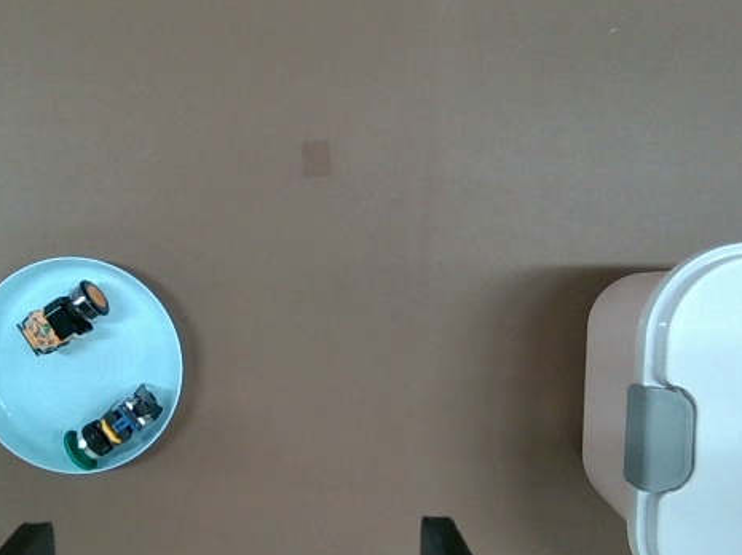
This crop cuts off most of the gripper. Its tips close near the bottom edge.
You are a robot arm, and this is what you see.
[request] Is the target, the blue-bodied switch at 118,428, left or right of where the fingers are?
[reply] left
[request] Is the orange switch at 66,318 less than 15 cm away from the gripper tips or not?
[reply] no
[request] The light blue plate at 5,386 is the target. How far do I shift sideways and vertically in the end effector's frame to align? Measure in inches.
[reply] 9.2 in to the left, 2.0 in down
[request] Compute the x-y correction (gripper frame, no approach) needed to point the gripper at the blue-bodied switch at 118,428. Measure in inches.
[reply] 4.8 in to the left, 2.9 in down
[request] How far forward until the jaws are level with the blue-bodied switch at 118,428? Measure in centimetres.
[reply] 33.3 cm
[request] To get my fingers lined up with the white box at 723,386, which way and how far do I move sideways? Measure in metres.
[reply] 0.276 m to the right
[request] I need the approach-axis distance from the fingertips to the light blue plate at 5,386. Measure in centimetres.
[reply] 37.4 cm
